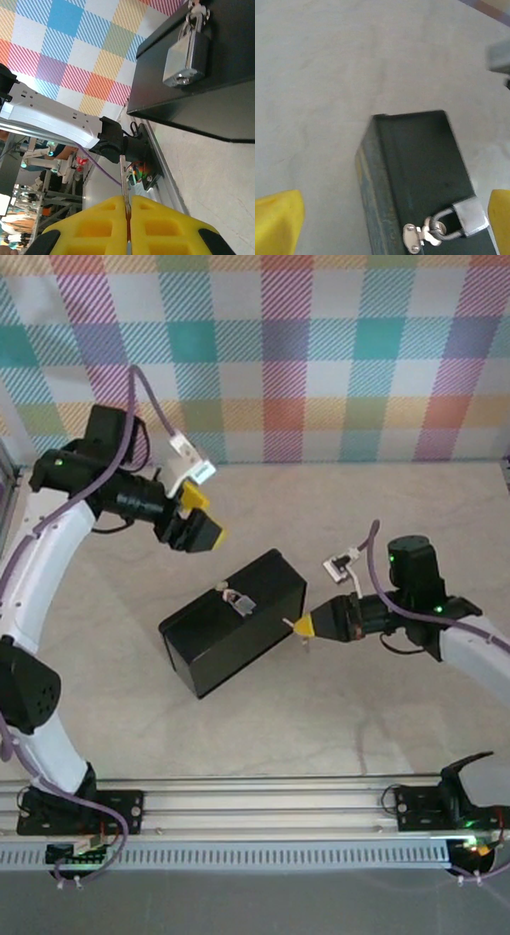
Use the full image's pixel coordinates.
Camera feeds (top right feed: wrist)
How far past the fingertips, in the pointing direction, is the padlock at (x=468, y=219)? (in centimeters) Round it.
About 7 cm along the axis.
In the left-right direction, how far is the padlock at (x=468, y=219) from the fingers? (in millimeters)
64 mm to the right to line up with the padlock at (x=468, y=219).
